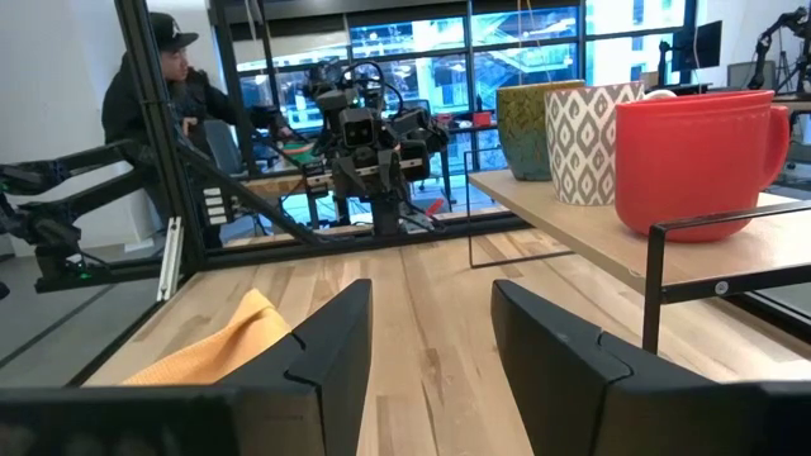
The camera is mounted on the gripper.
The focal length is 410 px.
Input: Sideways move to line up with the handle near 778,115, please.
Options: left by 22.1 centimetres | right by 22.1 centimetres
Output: right by 22.1 centimetres
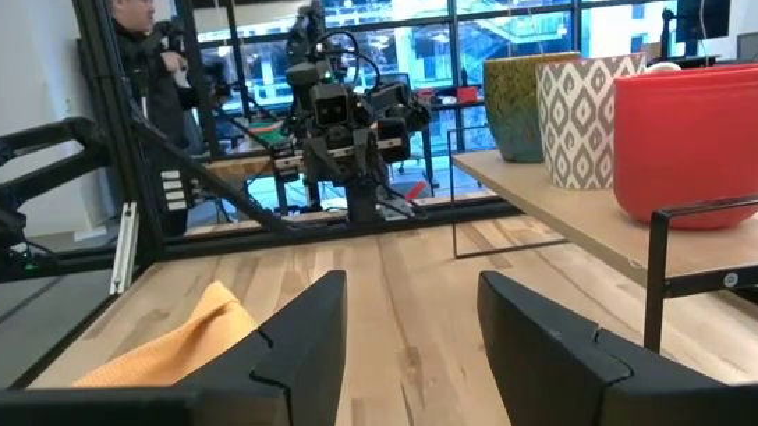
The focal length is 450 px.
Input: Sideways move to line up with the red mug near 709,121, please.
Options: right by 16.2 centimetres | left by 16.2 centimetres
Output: right by 16.2 centimetres
